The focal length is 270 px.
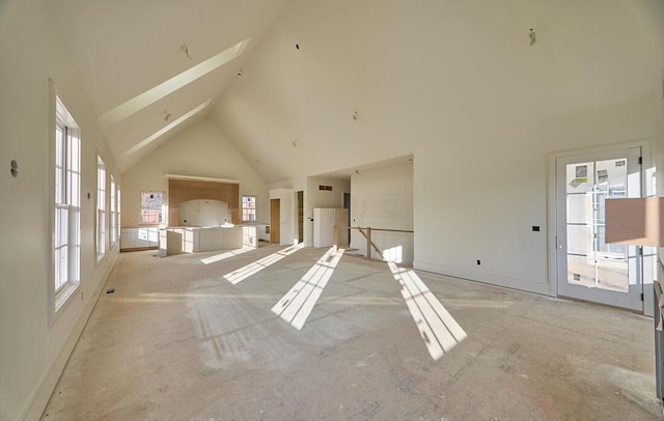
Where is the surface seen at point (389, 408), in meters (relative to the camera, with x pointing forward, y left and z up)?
(1.81, -0.39, -1.35)

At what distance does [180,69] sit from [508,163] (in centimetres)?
549

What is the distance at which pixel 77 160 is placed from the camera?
3.07 m

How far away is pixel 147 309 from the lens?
145 inches

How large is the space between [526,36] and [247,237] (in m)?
8.99

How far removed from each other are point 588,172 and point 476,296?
238 cm

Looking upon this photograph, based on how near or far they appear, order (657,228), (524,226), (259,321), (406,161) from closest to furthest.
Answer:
1. (657,228)
2. (259,321)
3. (524,226)
4. (406,161)

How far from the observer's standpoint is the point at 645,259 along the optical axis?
11.1 ft

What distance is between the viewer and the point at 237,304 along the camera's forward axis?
3863 millimetres

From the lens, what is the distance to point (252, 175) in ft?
38.7

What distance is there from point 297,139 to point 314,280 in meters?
4.70

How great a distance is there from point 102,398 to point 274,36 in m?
5.95

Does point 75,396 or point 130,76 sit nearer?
point 75,396

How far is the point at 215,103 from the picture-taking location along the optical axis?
9.02 metres

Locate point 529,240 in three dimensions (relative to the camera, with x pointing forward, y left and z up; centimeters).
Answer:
(431, -321, -48)

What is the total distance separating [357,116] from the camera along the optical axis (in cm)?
595

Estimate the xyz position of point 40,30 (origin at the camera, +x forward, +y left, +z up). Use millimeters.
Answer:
(1847, 2024, 1252)

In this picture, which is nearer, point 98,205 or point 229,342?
point 229,342

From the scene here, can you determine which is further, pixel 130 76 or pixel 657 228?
pixel 130 76

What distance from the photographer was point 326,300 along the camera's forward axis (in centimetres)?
402

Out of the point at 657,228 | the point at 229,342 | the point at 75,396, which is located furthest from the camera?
the point at 229,342

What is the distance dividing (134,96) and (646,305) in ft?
24.6

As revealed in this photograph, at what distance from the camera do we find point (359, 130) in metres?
6.33
